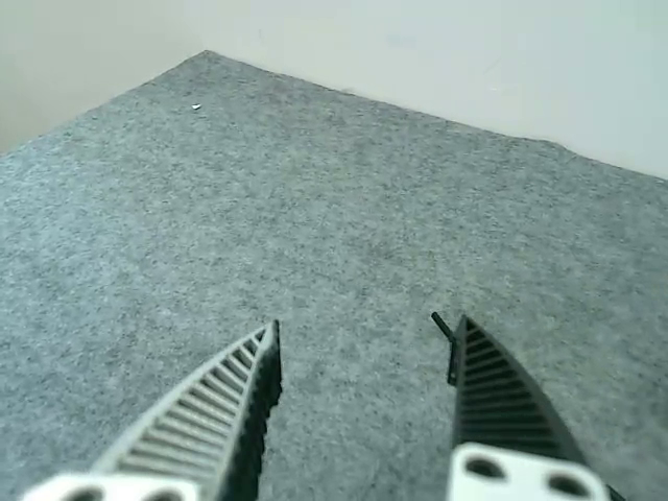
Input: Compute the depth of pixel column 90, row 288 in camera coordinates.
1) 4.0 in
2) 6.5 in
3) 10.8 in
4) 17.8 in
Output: 3
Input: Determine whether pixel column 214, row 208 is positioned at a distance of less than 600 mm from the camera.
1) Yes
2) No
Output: 1
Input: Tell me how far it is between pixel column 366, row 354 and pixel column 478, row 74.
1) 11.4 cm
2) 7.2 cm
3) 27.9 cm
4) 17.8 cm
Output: 3
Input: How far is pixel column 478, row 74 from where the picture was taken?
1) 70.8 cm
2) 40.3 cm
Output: 2
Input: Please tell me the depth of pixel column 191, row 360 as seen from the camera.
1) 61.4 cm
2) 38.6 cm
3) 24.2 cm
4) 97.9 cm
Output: 3
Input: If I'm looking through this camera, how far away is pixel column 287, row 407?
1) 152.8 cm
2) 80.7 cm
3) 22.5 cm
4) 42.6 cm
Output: 3
